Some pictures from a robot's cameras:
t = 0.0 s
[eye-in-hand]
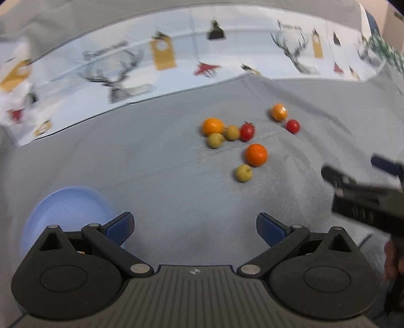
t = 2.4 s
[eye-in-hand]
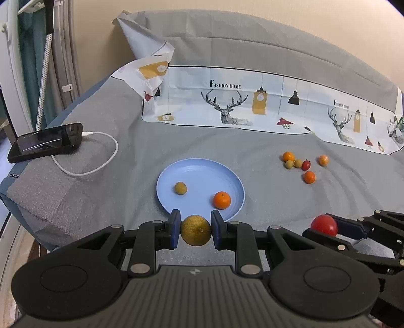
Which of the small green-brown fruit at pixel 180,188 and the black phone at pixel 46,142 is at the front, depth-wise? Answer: The black phone.
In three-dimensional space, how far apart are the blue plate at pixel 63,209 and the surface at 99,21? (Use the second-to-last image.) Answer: About 46.2 centimeters.
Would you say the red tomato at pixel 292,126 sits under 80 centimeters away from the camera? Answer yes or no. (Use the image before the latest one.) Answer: Yes.
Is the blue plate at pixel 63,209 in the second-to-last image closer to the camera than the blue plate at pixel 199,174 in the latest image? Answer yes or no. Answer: Yes.
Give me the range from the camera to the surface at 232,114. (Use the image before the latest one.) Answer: About 37.3 centimeters.
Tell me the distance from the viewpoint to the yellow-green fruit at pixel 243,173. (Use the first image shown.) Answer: About 27.9 centimeters.
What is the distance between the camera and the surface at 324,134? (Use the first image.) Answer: About 33.8 centimeters.
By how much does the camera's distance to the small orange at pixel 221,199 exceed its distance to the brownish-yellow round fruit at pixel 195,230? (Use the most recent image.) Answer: About 26.1 centimeters.
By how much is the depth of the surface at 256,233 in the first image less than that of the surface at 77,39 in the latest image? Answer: 42.5 centimeters.
